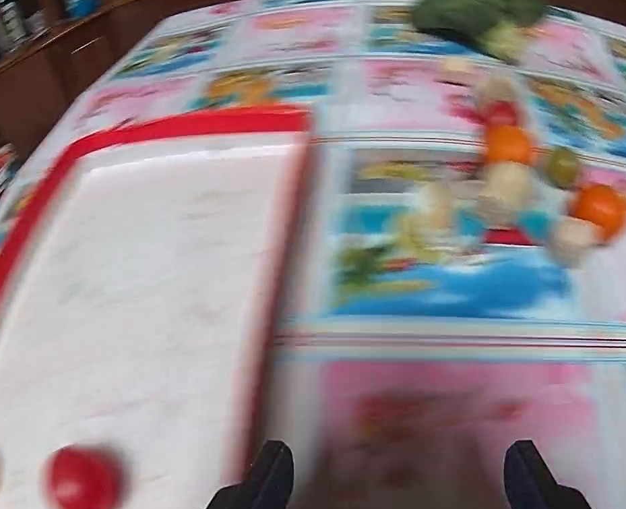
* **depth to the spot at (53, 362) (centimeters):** 19
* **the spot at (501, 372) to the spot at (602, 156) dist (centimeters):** 20
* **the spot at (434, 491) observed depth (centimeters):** 13
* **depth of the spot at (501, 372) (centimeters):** 15
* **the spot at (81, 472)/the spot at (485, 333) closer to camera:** spot at (81, 472)
